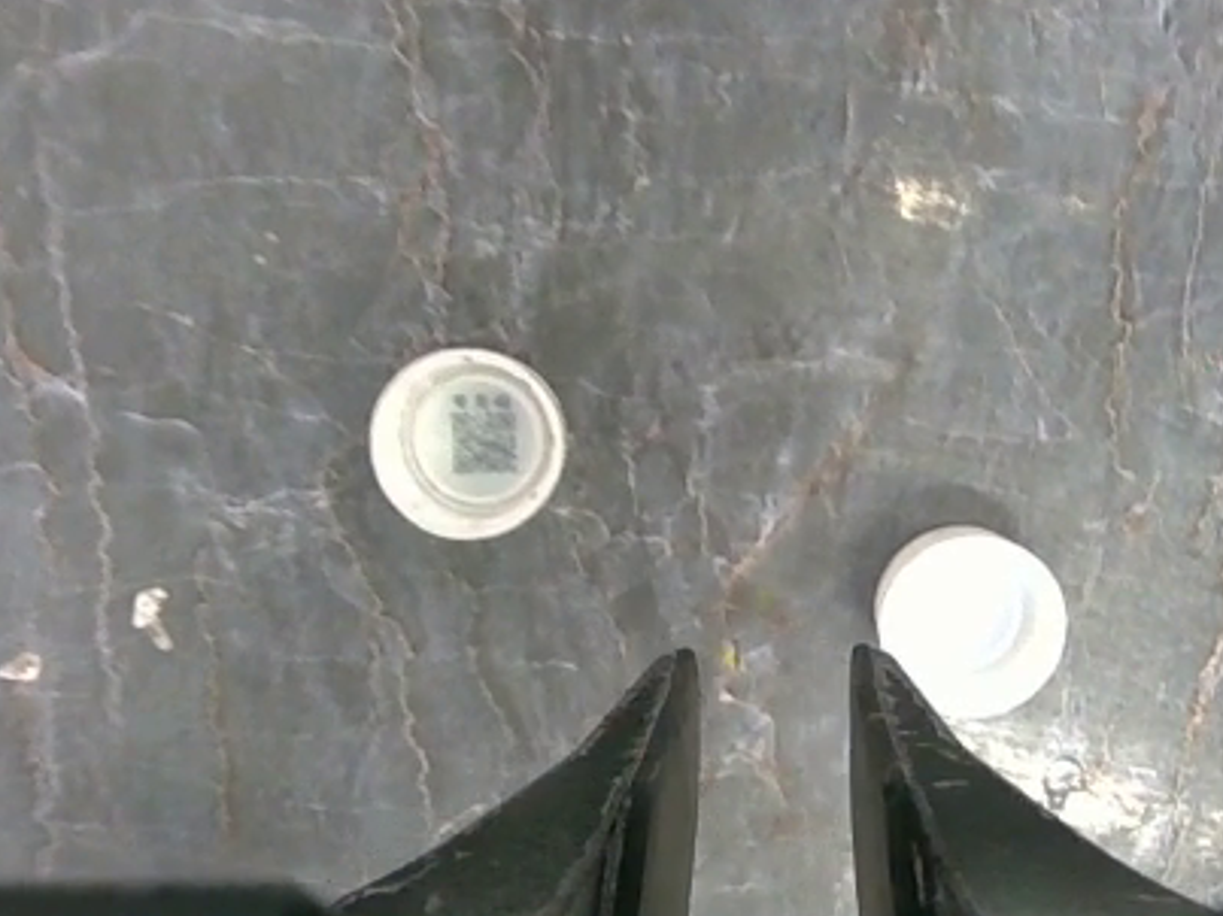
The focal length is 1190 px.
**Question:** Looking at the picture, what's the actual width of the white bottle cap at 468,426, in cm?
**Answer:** 3.1 cm.

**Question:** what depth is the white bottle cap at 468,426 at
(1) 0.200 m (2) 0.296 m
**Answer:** (1)

